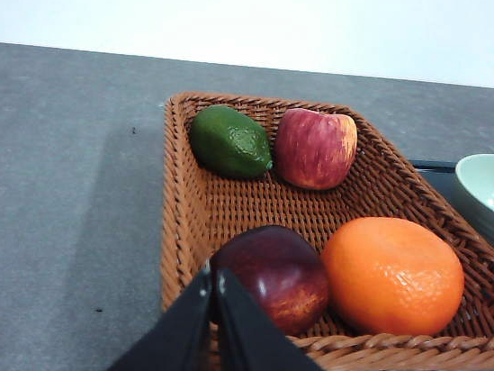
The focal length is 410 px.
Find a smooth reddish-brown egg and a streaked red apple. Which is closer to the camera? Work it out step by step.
Smooth reddish-brown egg: pixel (273, 279), depth ≈ 19.9 cm
Streaked red apple: pixel (315, 149), depth ≈ 33.7 cm
Depths: 19.9 < 33.7
Closer to the camera: smooth reddish-brown egg
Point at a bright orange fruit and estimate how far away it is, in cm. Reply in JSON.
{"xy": [392, 275], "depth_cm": 21.3}
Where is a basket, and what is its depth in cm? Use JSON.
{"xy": [188, 228], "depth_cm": 23.2}
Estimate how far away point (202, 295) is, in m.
0.106
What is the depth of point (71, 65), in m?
0.614
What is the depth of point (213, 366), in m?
0.181
